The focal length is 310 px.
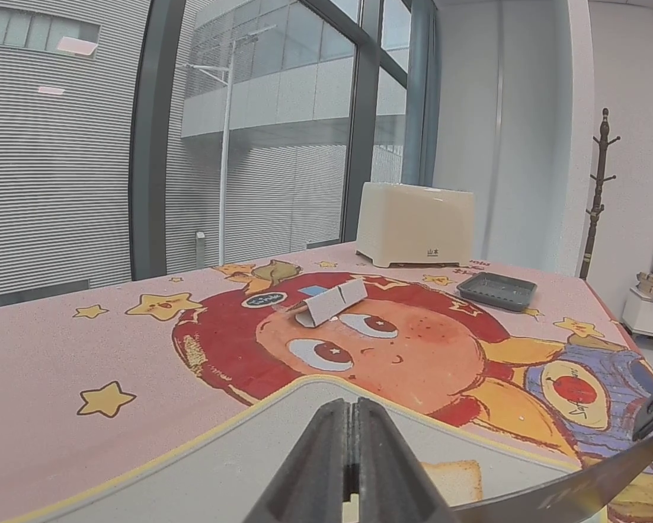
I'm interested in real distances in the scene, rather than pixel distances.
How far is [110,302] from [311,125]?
5.214 feet

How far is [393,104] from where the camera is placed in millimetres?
2419

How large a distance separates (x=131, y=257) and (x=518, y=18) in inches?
133.80

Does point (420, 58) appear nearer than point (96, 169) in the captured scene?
No

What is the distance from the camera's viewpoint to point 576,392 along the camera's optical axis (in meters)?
0.19

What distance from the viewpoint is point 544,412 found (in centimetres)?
17.6

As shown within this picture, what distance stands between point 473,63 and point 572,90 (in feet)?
4.99

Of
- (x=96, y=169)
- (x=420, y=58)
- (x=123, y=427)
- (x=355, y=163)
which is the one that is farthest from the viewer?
(x=420, y=58)

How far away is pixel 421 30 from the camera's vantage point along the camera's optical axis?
2.20m

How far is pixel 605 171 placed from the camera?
180.9cm

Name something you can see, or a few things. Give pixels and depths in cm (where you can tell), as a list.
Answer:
- bread (455, 480): 11.6 cm
- blade (544, 506)

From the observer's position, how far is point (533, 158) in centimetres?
220.6

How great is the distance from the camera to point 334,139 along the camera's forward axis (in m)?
1.86

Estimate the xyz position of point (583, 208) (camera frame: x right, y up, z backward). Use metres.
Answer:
(1.295, 0.256, -1.255)

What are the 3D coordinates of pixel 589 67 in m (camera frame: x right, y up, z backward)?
(1.311, 0.958, -1.059)

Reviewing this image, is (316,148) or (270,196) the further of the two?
(316,148)

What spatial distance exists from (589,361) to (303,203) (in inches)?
63.16

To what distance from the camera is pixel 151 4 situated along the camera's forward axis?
32.19 inches
